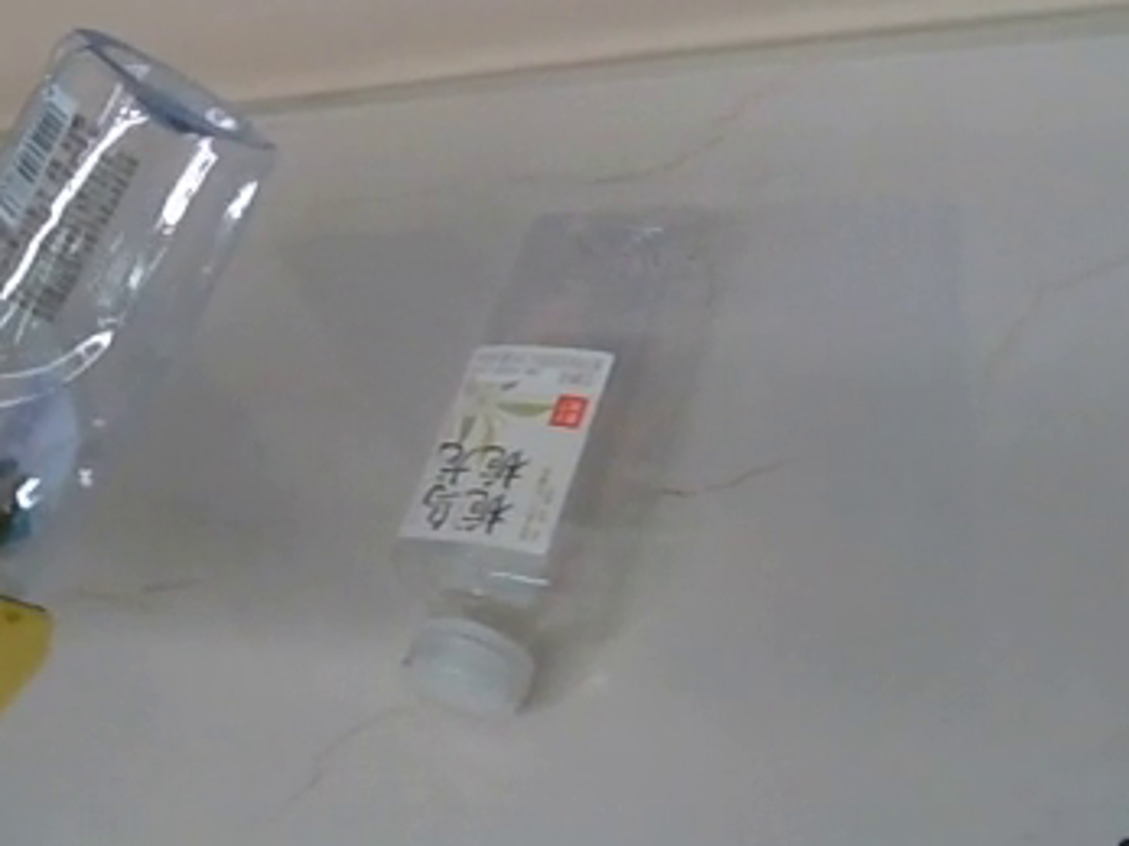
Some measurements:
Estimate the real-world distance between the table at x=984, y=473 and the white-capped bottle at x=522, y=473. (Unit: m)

About 0.153 m.

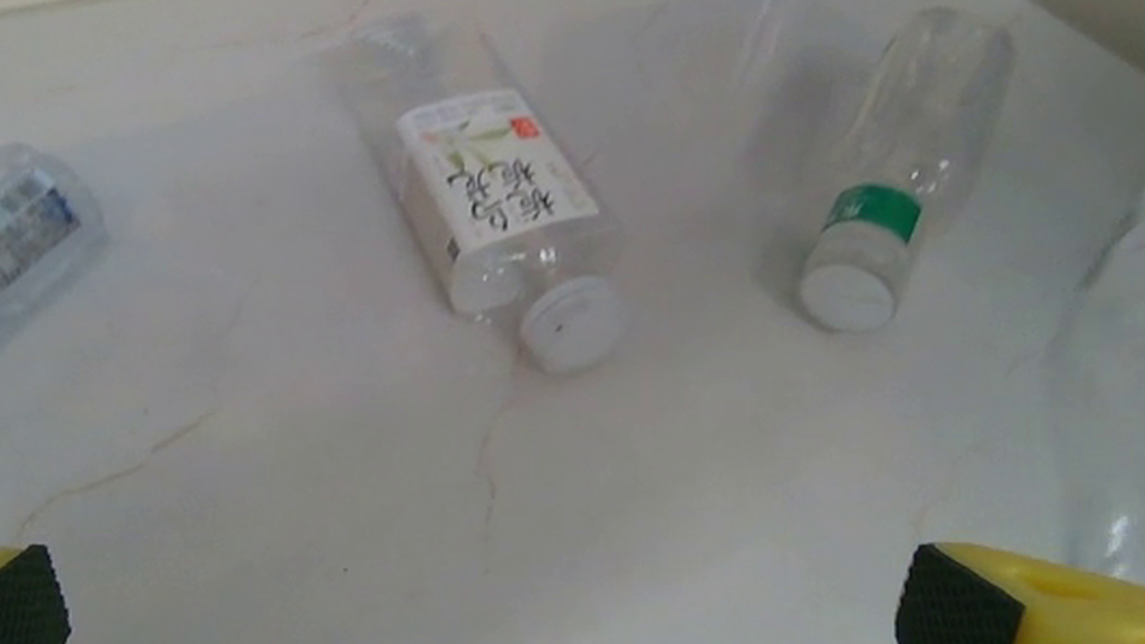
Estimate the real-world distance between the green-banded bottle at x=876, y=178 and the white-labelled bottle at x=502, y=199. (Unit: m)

About 0.175 m.

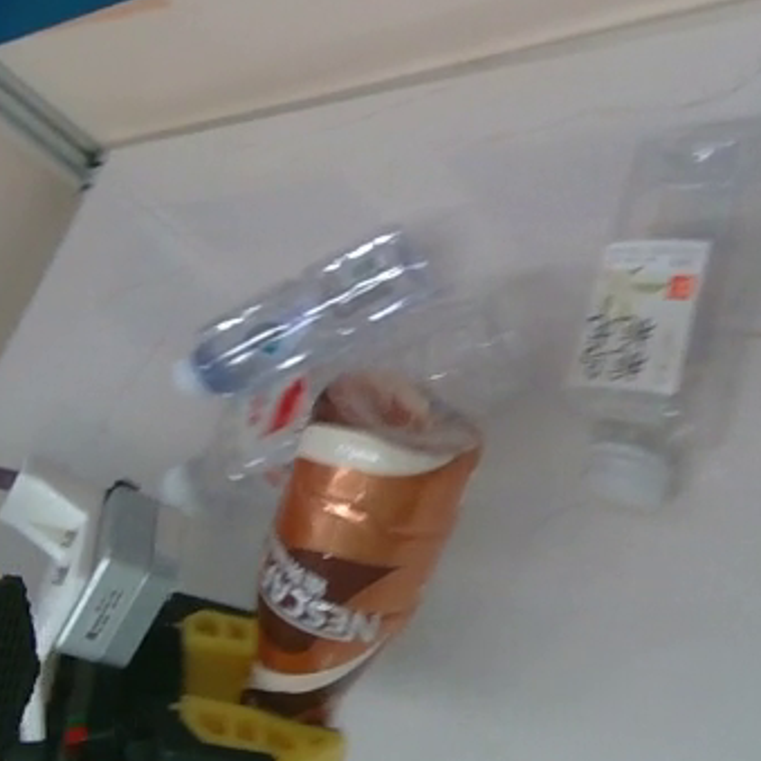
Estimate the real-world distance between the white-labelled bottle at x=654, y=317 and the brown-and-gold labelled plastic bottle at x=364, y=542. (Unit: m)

About 0.196 m.

